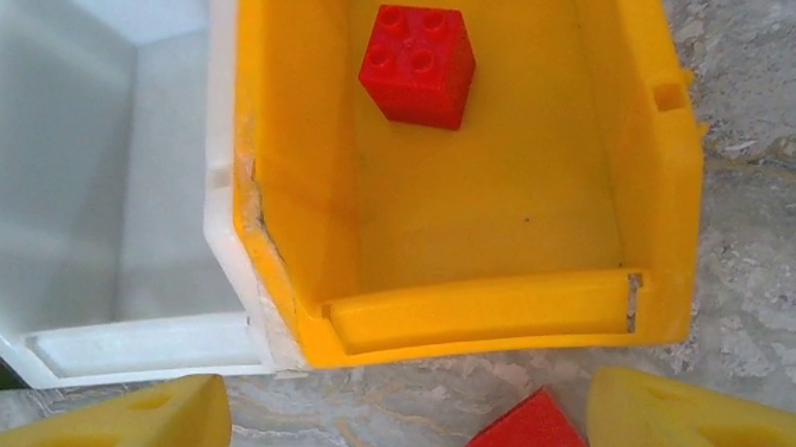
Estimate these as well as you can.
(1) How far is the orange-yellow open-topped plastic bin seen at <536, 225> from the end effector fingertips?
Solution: 12.3 cm
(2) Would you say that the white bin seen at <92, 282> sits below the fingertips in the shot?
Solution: no
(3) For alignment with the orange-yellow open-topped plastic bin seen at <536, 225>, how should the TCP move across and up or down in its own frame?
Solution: 5.0 cm right; 2.6 cm down
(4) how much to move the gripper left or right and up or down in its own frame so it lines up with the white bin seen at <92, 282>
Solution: 13.7 cm left; 6.5 cm down
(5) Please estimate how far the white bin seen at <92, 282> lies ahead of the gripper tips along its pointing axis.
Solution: 12.9 cm
